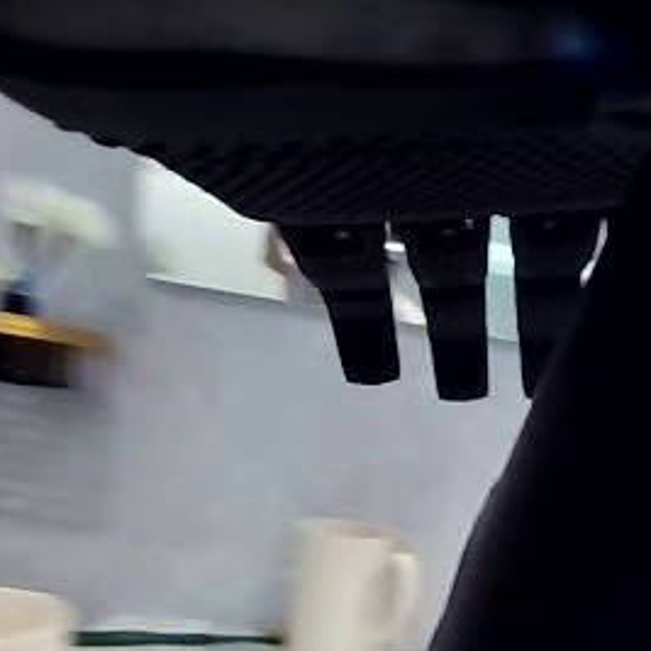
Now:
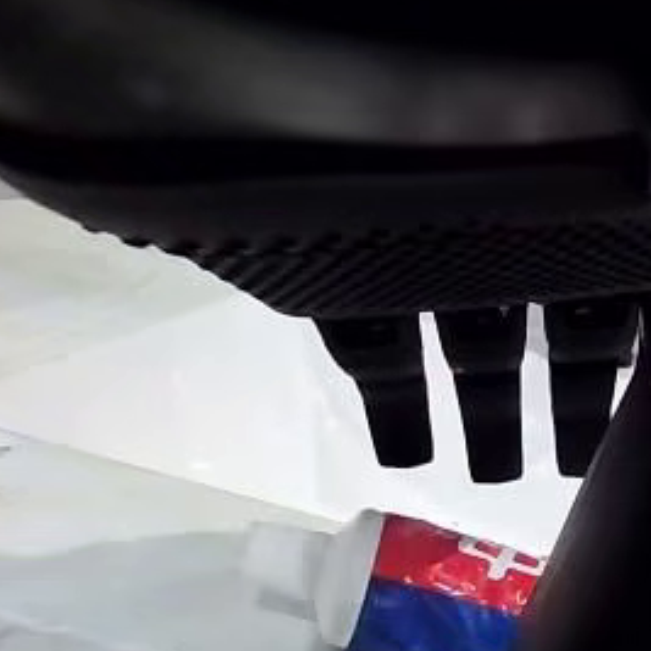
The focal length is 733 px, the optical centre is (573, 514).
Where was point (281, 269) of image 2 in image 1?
on the gripper
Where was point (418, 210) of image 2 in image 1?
on the gripper
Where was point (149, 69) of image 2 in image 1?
on the gripper
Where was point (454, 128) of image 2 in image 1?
on the gripper
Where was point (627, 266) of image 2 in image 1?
on the gripper
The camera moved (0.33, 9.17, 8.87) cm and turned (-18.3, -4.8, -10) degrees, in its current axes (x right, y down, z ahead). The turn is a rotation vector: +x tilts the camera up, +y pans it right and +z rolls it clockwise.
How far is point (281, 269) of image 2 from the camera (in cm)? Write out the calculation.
Same point in image 1: it moves with the camera, so can't triangulate
Depth ~ 6.9 cm
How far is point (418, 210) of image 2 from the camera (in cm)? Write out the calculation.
Same point in image 1: it moves with the camera, so can't triangulate
Depth ~ 5.8 cm
